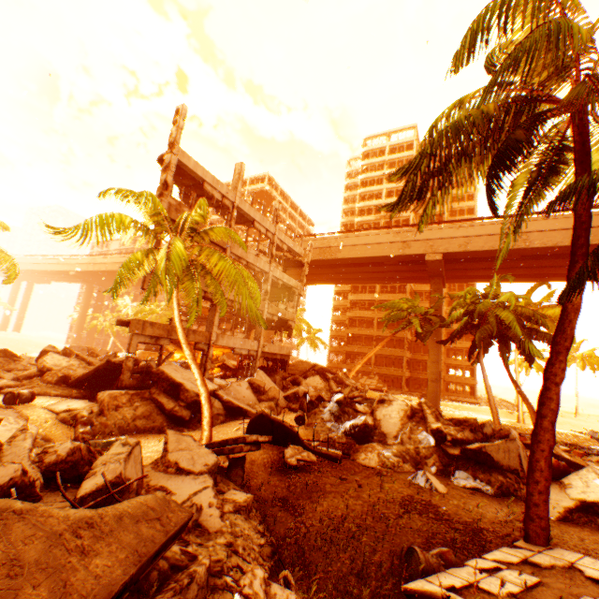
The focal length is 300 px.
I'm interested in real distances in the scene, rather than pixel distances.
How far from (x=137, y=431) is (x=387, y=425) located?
34.6 feet

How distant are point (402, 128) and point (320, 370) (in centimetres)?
4970

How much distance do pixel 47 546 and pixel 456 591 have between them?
5.91 m

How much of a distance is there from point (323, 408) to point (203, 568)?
12.1 m

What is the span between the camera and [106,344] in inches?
3002

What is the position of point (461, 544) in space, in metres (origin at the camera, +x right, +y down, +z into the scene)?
(3.72, 5.60, 6.86)

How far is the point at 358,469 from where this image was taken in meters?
10.7

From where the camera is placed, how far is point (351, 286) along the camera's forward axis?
53.7 meters

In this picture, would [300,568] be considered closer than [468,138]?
Yes

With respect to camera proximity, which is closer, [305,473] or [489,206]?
[489,206]

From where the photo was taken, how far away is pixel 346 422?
13562mm

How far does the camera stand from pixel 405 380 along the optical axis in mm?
47781

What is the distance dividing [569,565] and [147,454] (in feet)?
35.0

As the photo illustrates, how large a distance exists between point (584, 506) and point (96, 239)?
15.9m

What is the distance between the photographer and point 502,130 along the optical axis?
7.43m

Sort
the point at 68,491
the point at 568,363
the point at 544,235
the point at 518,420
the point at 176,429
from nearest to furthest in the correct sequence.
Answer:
the point at 68,491 < the point at 176,429 < the point at 544,235 < the point at 518,420 < the point at 568,363

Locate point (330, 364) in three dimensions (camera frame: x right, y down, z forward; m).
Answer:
(6.00, 12.45, 57.31)

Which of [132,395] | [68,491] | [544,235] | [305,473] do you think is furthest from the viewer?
[544,235]

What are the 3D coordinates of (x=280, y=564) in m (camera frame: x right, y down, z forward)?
(-0.36, 5.00, 5.64)

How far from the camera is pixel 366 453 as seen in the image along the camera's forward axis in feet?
38.0

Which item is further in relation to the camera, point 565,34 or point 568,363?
point 568,363

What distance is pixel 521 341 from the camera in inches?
918

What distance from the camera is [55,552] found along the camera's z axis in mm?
3018
